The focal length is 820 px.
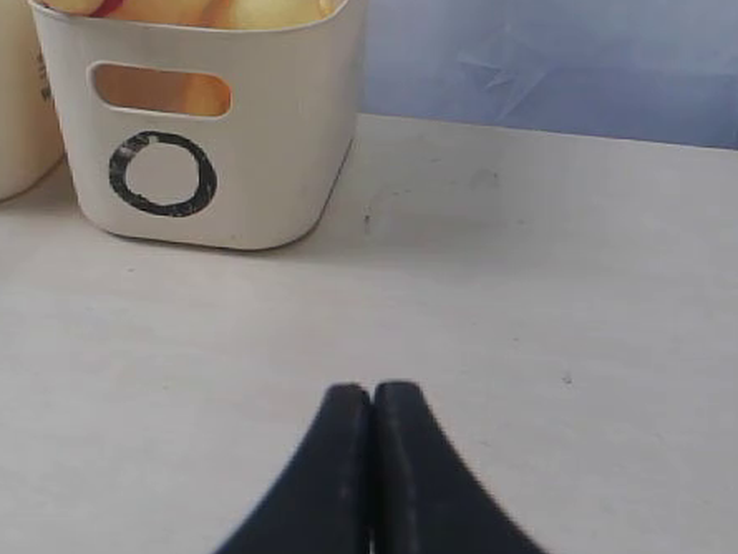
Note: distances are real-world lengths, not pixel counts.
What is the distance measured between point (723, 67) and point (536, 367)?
0.455m

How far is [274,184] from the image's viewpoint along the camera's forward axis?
477 millimetres

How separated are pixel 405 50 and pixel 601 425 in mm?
493

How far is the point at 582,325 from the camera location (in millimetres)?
461

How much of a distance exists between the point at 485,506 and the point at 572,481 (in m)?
0.302

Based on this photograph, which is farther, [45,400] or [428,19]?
[428,19]

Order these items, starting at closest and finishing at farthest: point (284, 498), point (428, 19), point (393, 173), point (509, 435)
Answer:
point (284, 498)
point (509, 435)
point (393, 173)
point (428, 19)

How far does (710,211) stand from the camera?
57.5 cm

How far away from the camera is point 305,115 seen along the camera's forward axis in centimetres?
46.4

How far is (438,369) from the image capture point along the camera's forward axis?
1.399 ft

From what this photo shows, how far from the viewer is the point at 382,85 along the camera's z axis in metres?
0.812

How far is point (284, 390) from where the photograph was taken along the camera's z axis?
0.410 metres

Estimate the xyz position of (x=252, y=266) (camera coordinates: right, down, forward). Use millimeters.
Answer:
(-71, -7, 498)

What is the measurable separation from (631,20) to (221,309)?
0.487m

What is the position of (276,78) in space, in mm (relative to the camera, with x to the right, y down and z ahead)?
(-50, -107, 434)

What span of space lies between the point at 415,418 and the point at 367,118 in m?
0.600

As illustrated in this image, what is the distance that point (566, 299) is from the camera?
1.578ft

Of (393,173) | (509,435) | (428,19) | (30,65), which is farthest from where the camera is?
(428,19)

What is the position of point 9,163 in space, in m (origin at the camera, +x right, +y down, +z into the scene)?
(-0.235, -0.075, 0.535)

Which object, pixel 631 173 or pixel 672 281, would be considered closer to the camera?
pixel 672 281

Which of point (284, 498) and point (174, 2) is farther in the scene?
point (174, 2)

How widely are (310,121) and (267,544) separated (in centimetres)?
41.2

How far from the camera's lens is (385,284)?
19.19 inches
